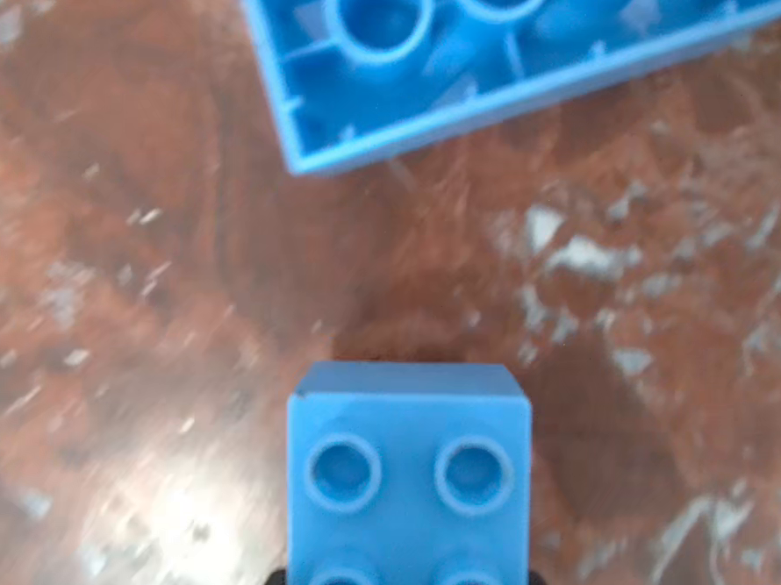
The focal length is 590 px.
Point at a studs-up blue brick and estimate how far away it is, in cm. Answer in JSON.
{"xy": [410, 440], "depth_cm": 7.6}
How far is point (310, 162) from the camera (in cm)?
7.5
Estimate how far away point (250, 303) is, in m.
0.10
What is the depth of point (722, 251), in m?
0.10
